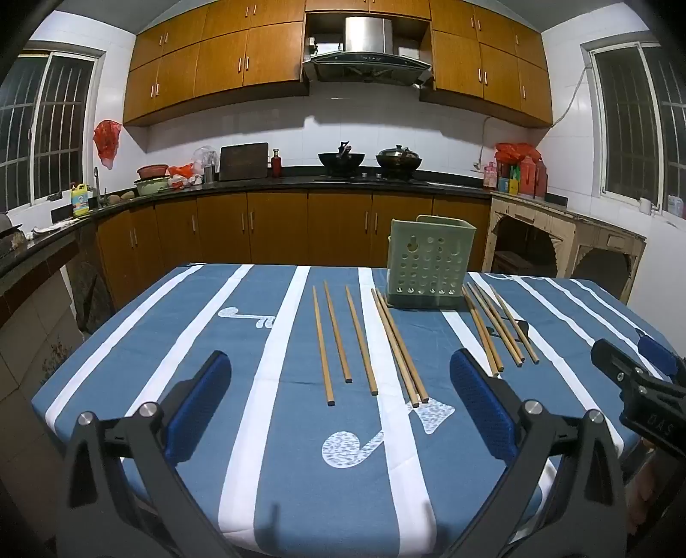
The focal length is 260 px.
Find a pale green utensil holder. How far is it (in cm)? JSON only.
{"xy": [429, 249], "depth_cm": 39.0}
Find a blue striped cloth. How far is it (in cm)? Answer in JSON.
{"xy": [291, 475], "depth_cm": 16.8}
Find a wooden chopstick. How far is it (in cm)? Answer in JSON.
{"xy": [391, 322], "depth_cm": 38.3}
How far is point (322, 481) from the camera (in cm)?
16.4
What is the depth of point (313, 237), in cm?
162.1
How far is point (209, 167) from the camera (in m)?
1.869
